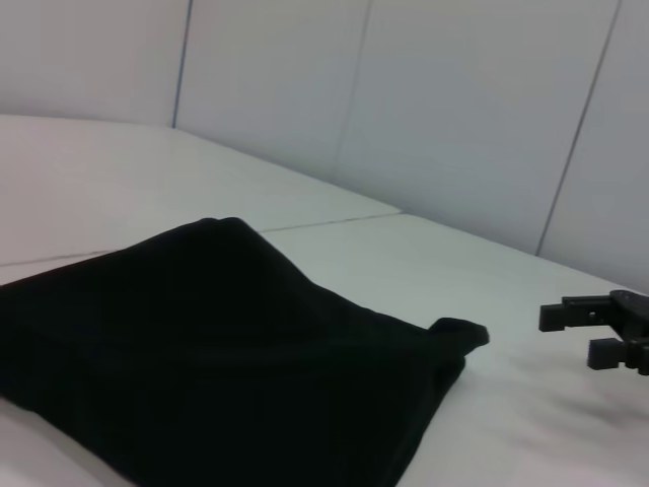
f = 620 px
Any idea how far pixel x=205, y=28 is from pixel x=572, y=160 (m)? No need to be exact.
Pixel x=572, y=160 lies at a distance from pixel x=205, y=28 of about 0.70 m.
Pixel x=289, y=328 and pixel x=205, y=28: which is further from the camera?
In terms of distance to the camera, between pixel x=289, y=328 and pixel x=205, y=28 the larger belongs to pixel x=205, y=28.
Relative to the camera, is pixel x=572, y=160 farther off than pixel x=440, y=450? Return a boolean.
True
